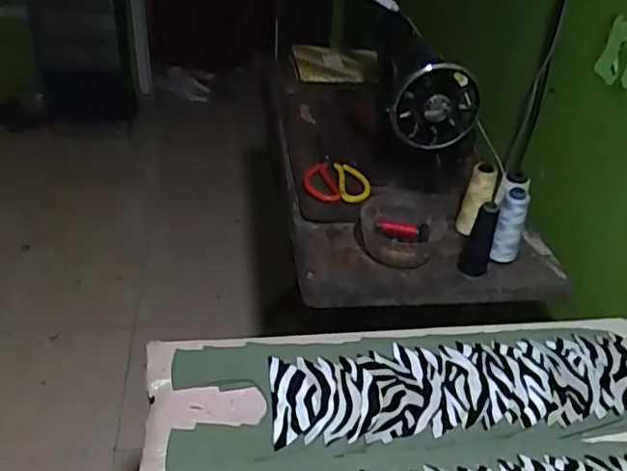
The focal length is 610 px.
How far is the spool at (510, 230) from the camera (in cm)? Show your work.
Endpoints: (518, 187), (501, 263)
True span ≈ 11.3 cm
Span in pixels = √((518 − 501)² + (263 − 187)²) = 78 px
Depth = focal length × true span ÷ span in pixels = 610 × 11.3 ÷ 78 = 88.4 cm
